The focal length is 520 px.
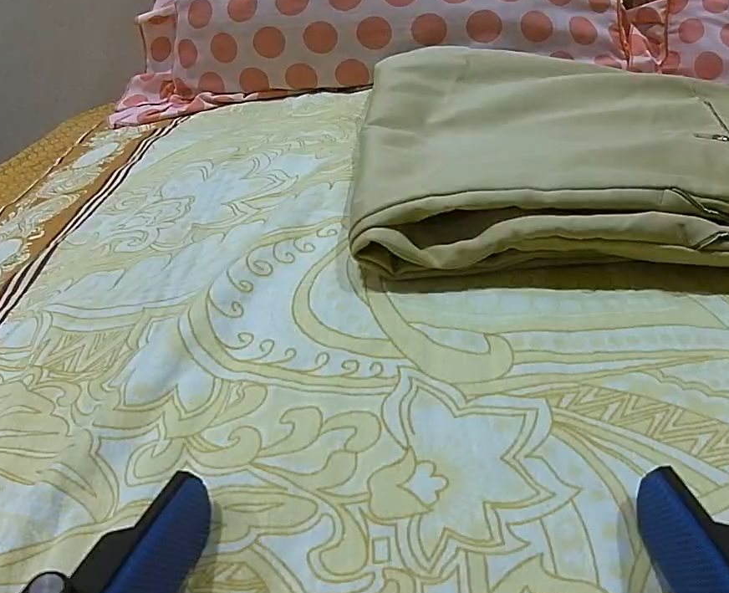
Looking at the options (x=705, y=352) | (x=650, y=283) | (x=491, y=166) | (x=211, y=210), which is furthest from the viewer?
(x=211, y=210)

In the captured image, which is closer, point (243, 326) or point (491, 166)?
point (243, 326)

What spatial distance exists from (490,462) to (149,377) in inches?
4.14

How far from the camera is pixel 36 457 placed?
0.420ft

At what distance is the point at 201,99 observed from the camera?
1.464ft

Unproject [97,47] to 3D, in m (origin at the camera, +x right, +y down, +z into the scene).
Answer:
(-0.354, -0.325, 0.546)

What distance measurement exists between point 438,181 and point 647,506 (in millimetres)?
138

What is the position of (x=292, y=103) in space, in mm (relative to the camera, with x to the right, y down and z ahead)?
(-62, -159, 400)

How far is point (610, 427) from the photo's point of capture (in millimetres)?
125

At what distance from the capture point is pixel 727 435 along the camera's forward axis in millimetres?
116

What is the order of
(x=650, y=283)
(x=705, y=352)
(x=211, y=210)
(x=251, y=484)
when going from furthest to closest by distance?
(x=211, y=210) > (x=650, y=283) > (x=705, y=352) > (x=251, y=484)

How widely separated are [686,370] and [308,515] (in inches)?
4.79

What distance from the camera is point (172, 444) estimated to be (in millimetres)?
132

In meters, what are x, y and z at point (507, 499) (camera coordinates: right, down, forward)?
(0.033, 0.048, 0.112)

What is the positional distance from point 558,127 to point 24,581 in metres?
0.306

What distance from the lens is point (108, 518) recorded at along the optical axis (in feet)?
0.365

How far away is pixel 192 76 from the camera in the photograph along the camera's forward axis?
0.443 metres

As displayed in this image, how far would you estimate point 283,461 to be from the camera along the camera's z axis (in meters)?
0.126

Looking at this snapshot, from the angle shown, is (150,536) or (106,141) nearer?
(150,536)

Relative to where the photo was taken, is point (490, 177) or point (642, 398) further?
point (490, 177)

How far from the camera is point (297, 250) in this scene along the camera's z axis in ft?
0.684

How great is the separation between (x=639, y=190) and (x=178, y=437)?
0.176m

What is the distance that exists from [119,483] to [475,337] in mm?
115
